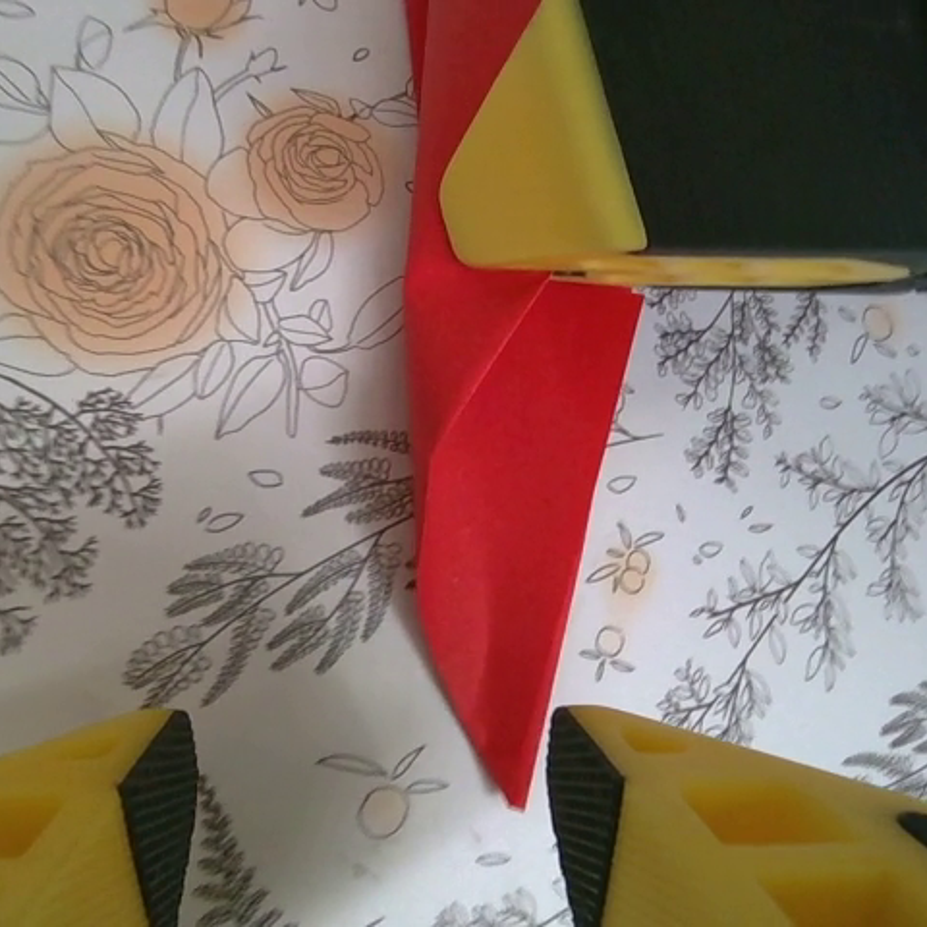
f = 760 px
* **TCP correction for the red paper plane at (506,483):** right 0.025 metres, up 0.008 metres
* **the red paper plane at (506,483) depth along approach from fingertips:** 0.054 metres
